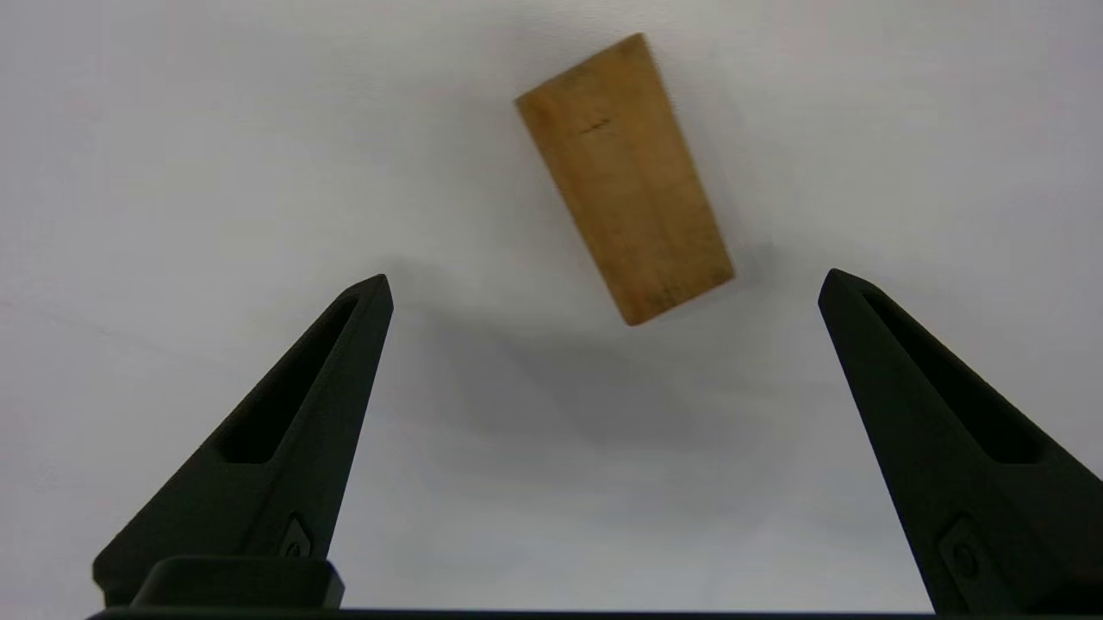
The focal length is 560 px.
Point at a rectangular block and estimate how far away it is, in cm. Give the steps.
Location: (595, 113)
Edge pixels: (577, 65), (691, 297)
Apparent size = √((691 - 577)² + (297 - 65)²) = 258 px
Actual size ≈ 6.6 cm
Depth = focal length · actual size / apparent size = 560 · 6.6 / 258 = 14.3 cm
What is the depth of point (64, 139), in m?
0.144
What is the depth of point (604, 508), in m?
0.208
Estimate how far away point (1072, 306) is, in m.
0.192
